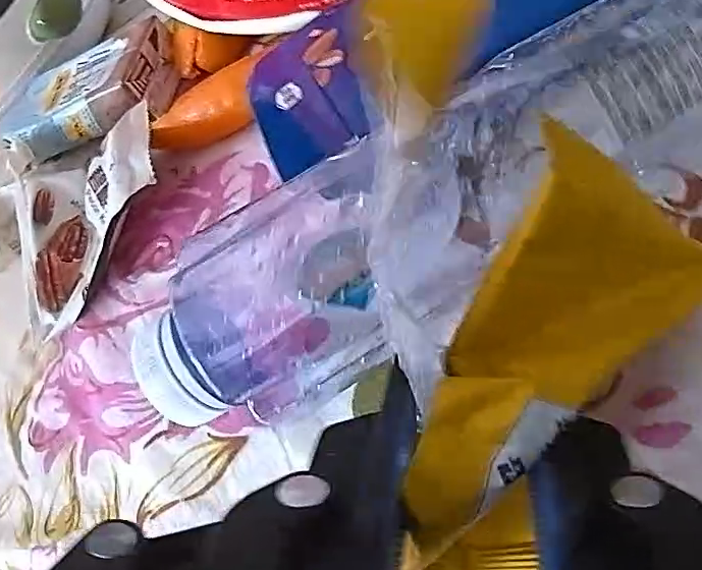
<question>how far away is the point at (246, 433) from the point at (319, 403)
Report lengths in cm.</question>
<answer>3.1</answer>
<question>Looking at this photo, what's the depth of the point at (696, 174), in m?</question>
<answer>0.142</answer>
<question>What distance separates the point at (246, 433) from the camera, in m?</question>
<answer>0.183</answer>
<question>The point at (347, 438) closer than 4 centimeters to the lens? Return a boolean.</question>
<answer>false</answer>
